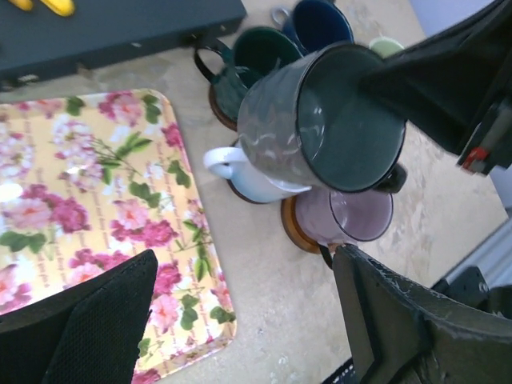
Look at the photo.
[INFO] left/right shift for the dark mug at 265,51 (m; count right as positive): 0.003
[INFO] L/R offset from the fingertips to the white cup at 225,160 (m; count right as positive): -0.034
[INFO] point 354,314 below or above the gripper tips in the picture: below
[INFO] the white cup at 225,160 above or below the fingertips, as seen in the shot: above
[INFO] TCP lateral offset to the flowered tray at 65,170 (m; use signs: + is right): -0.198
